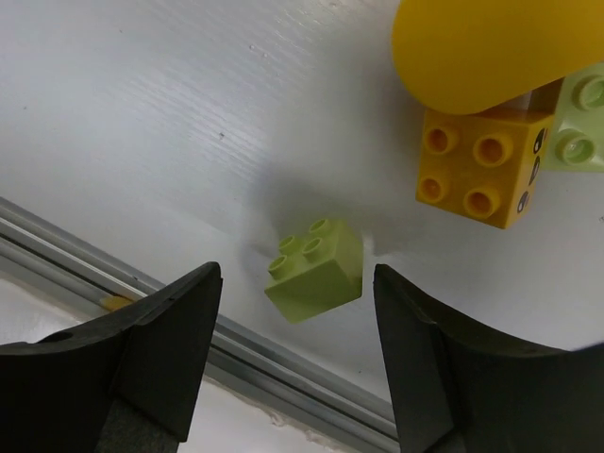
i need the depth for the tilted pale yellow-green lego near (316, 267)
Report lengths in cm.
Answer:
12.7 centimeters.
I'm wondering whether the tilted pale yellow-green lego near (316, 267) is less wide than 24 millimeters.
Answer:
Nope.
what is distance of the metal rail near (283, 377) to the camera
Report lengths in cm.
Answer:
20.3 centimeters.
